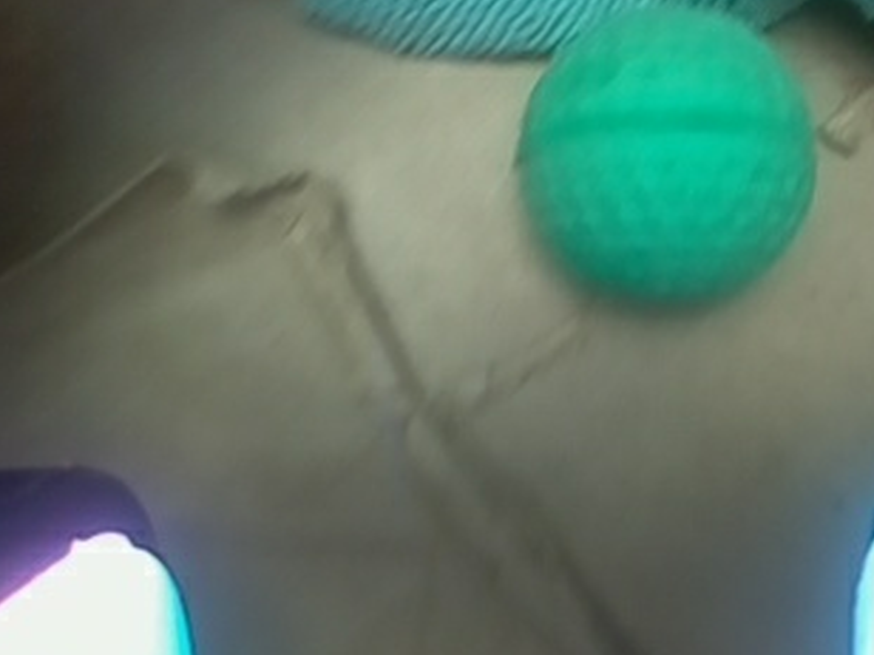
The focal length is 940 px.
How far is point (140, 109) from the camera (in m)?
0.145
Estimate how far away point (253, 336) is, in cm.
14.3
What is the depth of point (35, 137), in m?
0.139
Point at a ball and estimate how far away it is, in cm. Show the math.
Position in the image: (665, 146)
Edge pixels: (520, 155), (815, 155)
Size in pixels = 815 - 520 = 295 px
Real size ≈ 4.0 cm
Distance from the camera = focal length * real size / size in pixels = 940 * 4.0 / 295 = 12.7 cm
